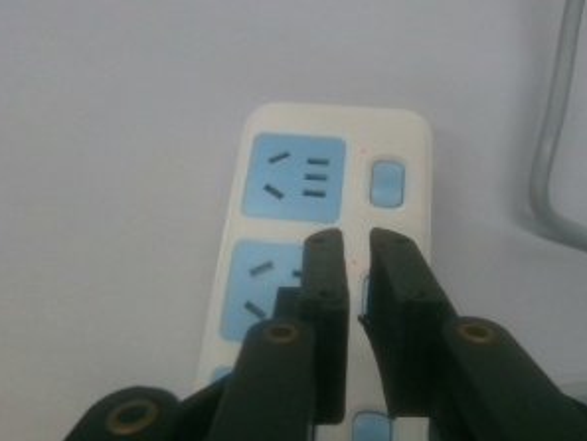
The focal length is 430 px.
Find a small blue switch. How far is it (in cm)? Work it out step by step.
Location: (390, 171)
Edges: (372, 183), (404, 183)
Apparent size = 404 - 372 = 32 px
Physical size ~ 1.1 cm
Depth = focal length * physical size / apparent size = 430 * 1.1 / 32 = 14.8 cm
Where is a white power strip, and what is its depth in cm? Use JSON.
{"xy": [335, 161], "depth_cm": 15.5}
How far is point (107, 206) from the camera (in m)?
0.185
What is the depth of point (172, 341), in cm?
16.4
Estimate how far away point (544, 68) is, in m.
0.198
